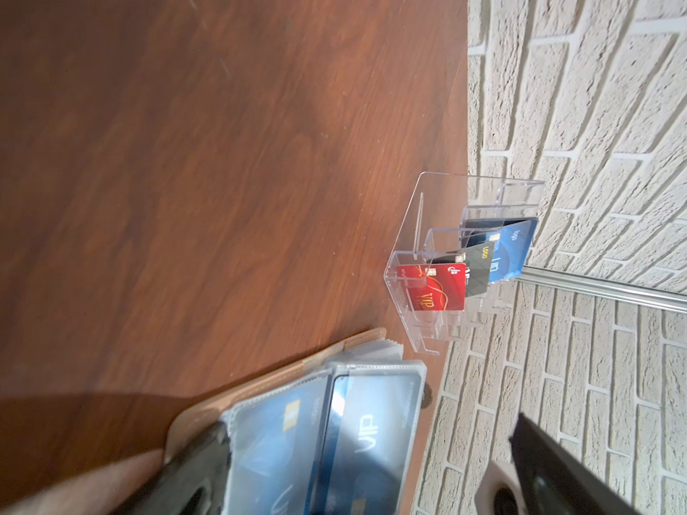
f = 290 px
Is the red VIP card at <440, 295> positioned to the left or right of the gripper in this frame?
right
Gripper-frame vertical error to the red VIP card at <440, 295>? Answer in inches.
2.1 down
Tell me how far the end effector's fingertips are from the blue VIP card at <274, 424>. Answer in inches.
1.8
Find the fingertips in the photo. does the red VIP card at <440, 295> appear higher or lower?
higher
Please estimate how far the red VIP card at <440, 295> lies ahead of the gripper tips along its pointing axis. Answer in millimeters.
161
